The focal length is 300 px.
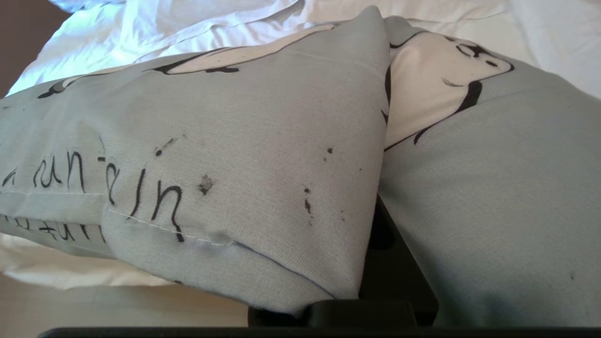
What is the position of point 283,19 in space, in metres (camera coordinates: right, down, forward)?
(-0.047, -0.437, 0.888)

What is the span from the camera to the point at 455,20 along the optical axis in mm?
746

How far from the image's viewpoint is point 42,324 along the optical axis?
1233mm

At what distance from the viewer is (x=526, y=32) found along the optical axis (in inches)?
25.77

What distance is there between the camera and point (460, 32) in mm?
743

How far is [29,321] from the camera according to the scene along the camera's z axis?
1258 mm

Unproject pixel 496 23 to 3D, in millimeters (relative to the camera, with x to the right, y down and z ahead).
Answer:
(471, -351, 727)

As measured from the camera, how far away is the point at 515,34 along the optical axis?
27.11 inches

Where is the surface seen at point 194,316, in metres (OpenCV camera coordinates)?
(-0.381, 0.529, 1.098)

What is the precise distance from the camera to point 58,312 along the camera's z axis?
124.5 cm

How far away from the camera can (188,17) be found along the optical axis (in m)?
0.944

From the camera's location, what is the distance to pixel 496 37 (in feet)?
2.302
